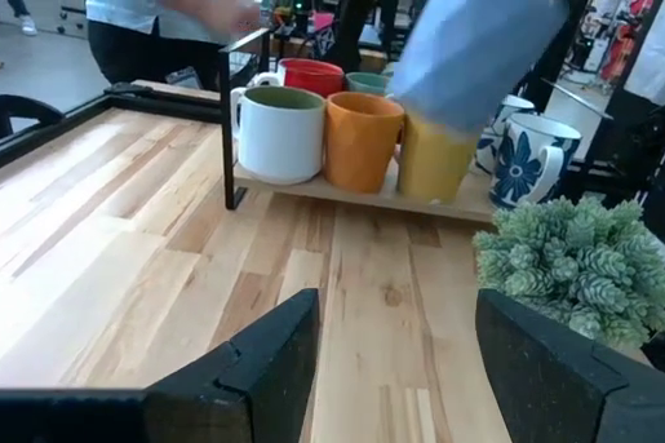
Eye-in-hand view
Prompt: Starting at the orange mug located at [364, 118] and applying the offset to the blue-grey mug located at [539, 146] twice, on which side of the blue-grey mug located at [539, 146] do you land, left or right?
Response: right

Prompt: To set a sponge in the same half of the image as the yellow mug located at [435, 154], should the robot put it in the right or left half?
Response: right

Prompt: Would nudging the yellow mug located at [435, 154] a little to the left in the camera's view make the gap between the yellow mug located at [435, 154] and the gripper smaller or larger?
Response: smaller

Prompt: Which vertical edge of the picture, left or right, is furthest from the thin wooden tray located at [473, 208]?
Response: left

